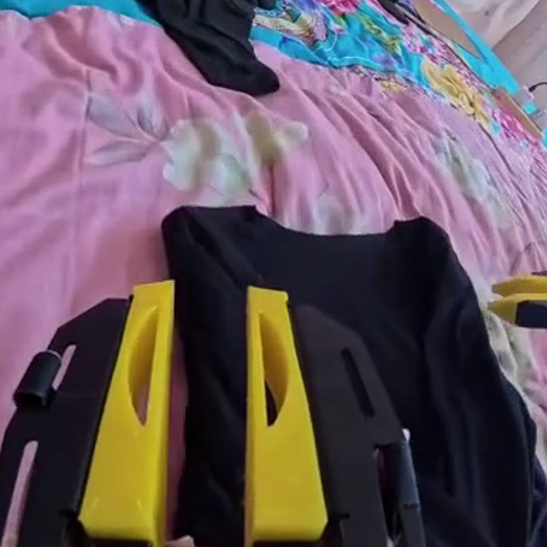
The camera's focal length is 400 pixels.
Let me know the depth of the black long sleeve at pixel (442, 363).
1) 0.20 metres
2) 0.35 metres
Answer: 2)
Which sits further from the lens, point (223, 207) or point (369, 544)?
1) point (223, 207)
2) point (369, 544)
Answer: 1)
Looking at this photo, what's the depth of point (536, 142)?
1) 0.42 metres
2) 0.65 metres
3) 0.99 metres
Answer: 3)
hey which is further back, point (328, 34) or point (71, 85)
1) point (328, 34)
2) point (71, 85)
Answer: 1)
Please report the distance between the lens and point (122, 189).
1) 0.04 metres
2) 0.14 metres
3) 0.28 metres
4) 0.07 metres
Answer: 3)
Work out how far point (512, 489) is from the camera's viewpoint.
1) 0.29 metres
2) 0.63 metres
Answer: 1)
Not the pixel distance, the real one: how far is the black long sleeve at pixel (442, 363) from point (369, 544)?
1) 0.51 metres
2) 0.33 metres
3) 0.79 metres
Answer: 2)
